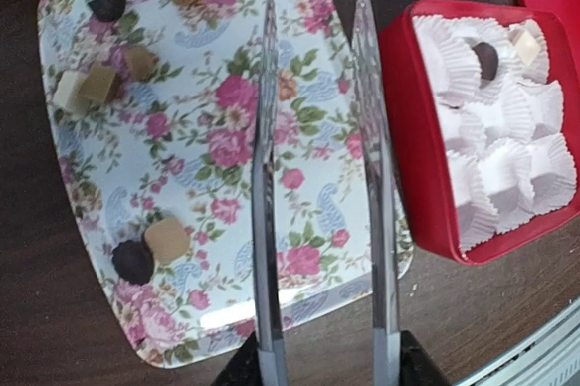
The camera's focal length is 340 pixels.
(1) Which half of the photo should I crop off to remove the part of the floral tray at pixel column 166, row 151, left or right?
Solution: left
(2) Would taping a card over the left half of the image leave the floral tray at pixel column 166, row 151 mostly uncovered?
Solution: no
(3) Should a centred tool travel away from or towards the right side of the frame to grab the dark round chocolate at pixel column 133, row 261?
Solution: away from
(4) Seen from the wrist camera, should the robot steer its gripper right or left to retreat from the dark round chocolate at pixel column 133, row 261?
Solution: right
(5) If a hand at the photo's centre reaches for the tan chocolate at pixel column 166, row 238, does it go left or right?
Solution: left
